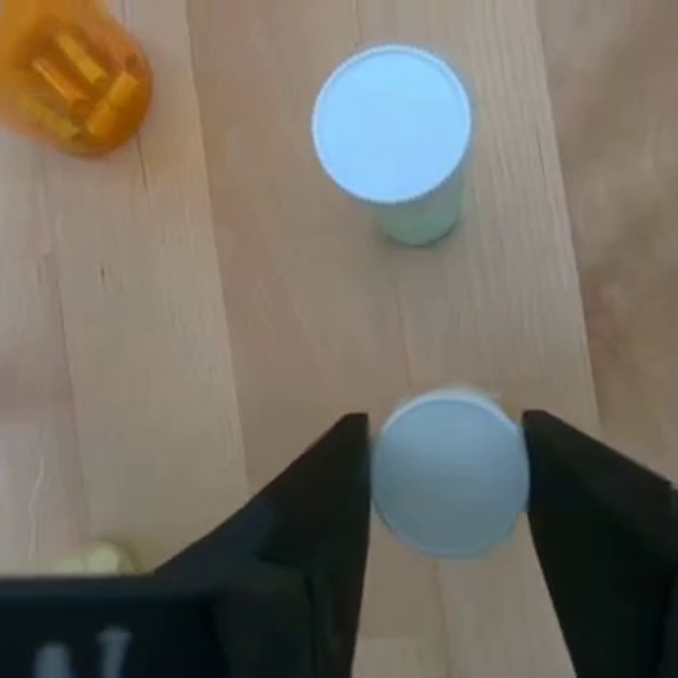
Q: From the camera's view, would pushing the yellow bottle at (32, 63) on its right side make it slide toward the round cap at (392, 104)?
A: No.
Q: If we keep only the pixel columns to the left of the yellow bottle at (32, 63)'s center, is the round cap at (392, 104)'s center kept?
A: No.
